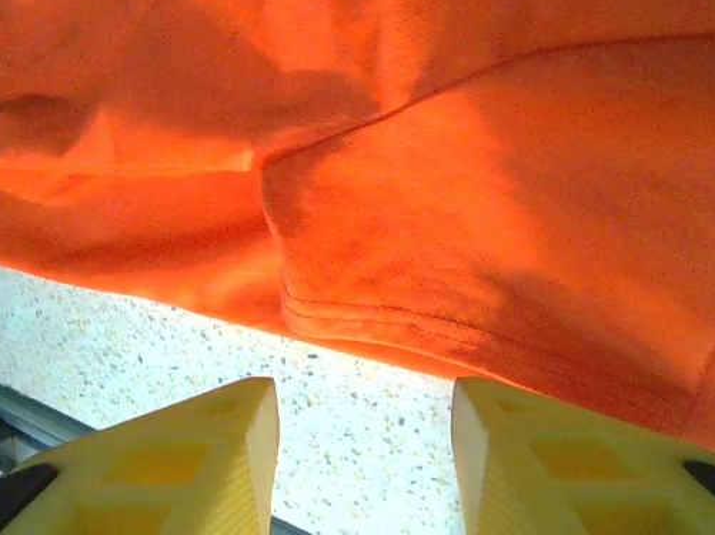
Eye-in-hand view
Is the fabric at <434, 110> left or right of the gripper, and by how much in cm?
2.4 to the right
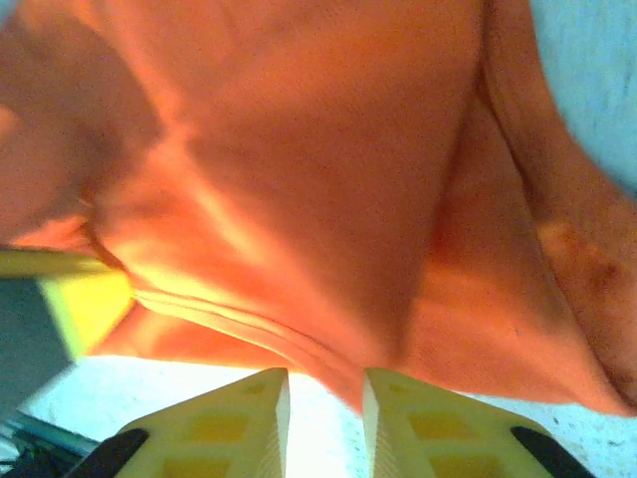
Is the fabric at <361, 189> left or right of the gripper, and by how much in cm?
1.2 to the right
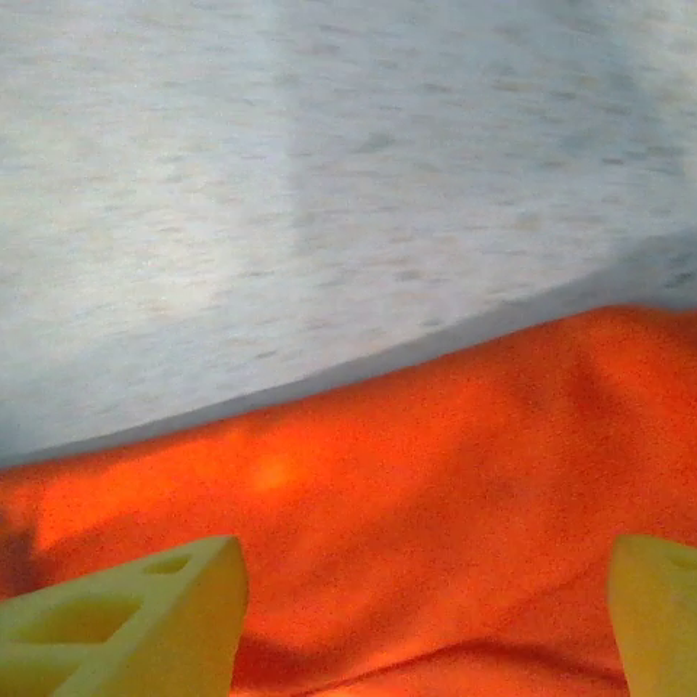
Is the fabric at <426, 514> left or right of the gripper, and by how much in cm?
0.1 to the right
